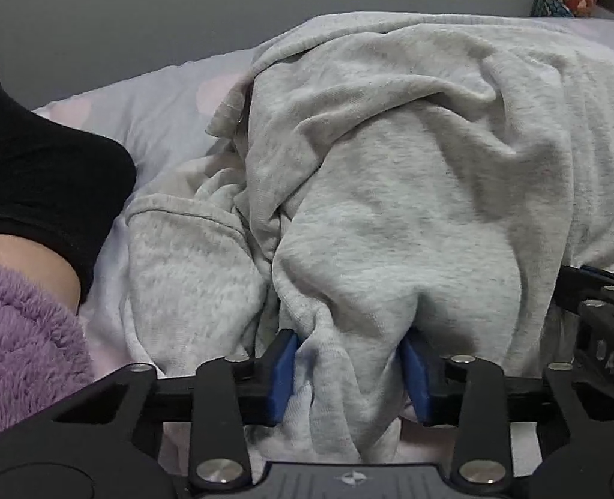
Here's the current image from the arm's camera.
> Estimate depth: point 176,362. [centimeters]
15.5 centimeters
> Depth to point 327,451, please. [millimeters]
137 millimeters
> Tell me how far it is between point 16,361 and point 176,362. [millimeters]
65 millimeters
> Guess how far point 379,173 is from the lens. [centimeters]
16.9 centimeters
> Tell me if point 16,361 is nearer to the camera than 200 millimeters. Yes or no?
yes
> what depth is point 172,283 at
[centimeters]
17.7 centimeters
